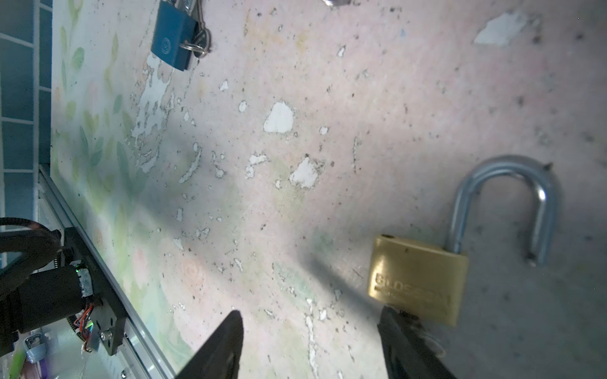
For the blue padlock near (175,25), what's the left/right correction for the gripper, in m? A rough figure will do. 0.09 meters left.
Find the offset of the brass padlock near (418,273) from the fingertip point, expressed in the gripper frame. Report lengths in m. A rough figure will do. 0.04 meters right, 0.02 meters up and 0.00 meters forward.
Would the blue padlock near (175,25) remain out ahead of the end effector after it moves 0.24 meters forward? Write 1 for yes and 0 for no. 0
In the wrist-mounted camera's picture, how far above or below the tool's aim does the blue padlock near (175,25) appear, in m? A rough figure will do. 0.12 meters up.
